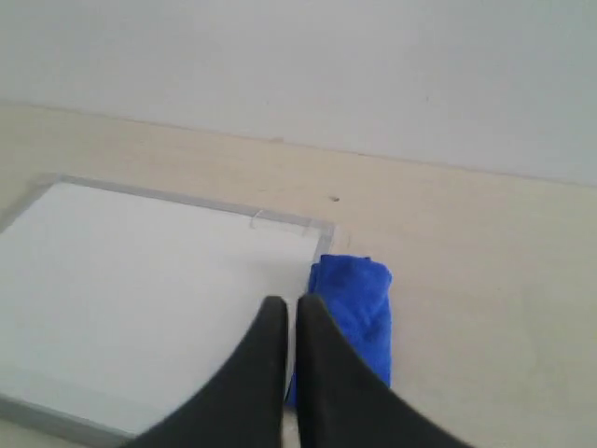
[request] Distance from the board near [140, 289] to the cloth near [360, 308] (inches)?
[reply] 9.2 in
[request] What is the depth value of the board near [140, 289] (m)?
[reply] 0.491 m
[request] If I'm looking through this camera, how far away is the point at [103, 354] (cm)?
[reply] 43.0 cm
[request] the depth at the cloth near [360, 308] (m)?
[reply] 0.432 m
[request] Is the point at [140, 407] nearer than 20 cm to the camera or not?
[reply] No
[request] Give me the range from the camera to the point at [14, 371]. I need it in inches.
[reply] 16.4 in
